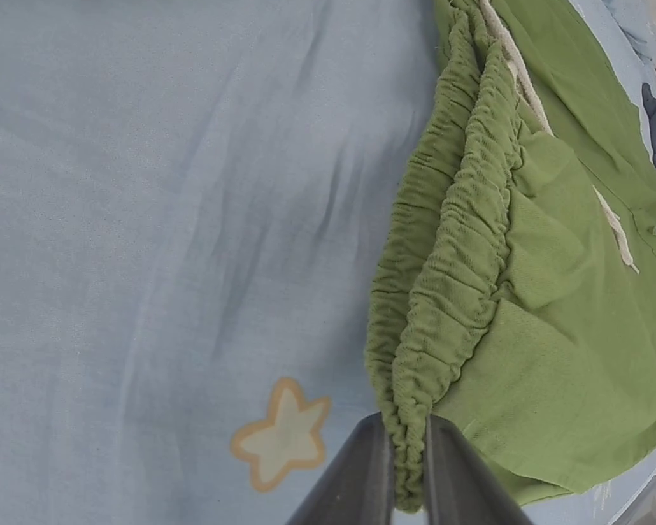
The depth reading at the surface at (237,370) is 0.10 meters.
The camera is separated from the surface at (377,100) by 0.13 meters.
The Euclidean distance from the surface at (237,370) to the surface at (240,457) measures 0.03 meters.
